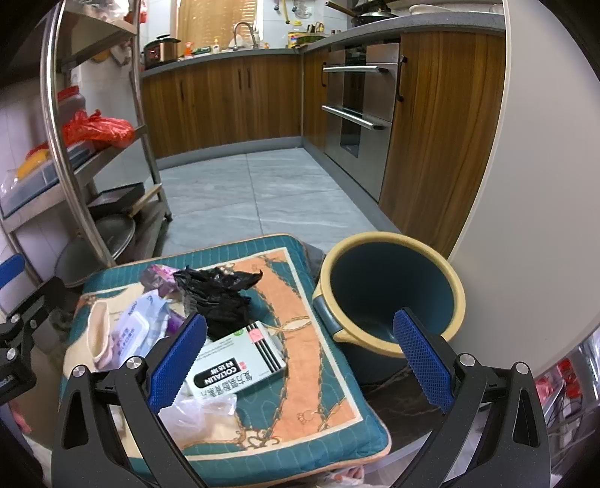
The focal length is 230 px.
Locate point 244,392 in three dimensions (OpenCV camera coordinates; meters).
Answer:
(-0.072, 0.185, 0.248)

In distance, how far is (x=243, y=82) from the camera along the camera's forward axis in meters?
1.231

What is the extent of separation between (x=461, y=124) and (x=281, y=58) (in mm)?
1375

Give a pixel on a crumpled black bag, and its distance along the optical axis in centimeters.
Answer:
(221, 293), 28.2 centimeters

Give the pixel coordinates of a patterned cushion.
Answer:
(308,360)

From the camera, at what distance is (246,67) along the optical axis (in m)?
1.158

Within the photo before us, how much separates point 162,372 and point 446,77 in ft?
2.200

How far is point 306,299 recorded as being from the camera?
36.2cm

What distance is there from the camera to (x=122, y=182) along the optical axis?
39.36 inches

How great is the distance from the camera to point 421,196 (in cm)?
58.7

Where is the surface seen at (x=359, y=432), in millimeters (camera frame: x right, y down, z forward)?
(71, 221, 205)

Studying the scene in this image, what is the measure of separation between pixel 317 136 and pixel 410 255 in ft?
3.721

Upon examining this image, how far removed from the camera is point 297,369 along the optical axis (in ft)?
0.904

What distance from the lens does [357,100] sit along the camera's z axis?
770 millimetres

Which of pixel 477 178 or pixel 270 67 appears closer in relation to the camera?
pixel 477 178

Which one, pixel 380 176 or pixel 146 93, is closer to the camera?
pixel 380 176

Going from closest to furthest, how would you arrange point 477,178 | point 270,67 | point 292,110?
point 477,178, point 270,67, point 292,110

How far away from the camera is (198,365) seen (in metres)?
0.246

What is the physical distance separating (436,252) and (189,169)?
1556mm

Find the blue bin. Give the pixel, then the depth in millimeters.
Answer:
(390, 296), 500 millimeters
